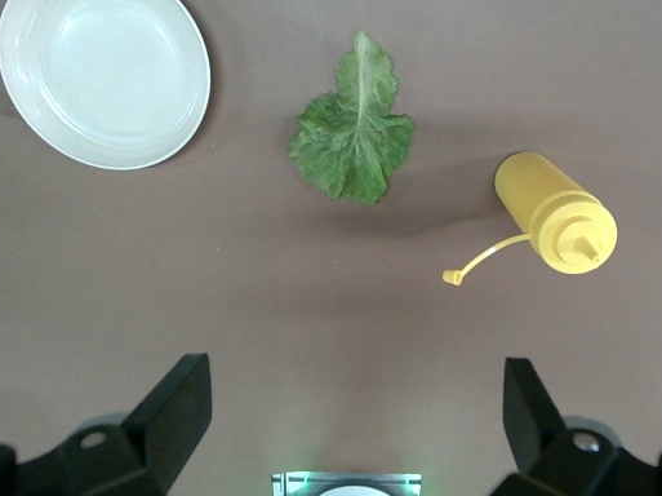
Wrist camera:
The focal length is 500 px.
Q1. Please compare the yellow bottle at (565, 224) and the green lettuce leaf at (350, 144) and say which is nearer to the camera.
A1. the yellow bottle

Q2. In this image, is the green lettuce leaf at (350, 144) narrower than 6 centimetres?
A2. nope

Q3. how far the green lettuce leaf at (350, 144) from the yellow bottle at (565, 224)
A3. ~231 millimetres

